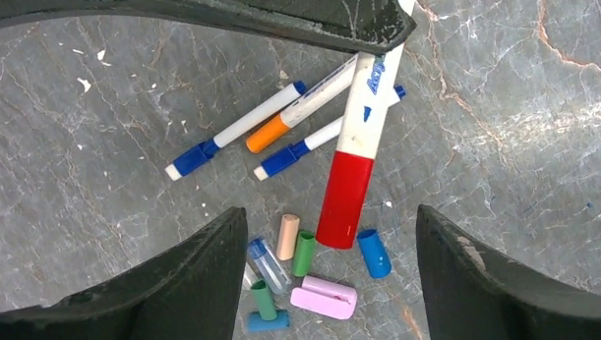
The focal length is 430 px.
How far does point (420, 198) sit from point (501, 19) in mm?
122

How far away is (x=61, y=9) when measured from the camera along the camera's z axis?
0.09m

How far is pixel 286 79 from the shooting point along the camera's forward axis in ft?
0.91

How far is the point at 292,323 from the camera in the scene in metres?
0.32

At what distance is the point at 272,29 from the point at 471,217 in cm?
21.7

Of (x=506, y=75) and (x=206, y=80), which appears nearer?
(x=506, y=75)

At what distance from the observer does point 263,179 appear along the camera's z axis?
29.9 cm

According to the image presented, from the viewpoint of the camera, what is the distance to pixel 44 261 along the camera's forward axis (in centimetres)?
35.5

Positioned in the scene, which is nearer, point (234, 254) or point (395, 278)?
point (234, 254)

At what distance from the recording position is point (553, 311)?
0.06 metres

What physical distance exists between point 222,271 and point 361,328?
0.23 m

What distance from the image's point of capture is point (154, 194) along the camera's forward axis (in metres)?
0.32

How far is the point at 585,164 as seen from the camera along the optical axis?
25.2 cm

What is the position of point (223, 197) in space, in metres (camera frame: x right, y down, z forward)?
(-0.054, 0.019, 0.309)

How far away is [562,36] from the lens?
0.779 ft

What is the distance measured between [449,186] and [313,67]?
0.12 metres

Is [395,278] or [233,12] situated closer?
[233,12]

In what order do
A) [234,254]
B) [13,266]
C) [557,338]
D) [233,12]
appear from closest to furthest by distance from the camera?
[557,338]
[233,12]
[234,254]
[13,266]

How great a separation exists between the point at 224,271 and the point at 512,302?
0.08 m

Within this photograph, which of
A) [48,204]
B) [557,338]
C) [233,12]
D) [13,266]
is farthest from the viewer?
[13,266]

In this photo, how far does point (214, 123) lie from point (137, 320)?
0.24 metres

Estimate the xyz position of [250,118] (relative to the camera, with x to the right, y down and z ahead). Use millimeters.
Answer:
(-32, -34, 281)

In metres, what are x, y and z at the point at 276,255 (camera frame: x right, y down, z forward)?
(-0.016, 0.060, 0.303)
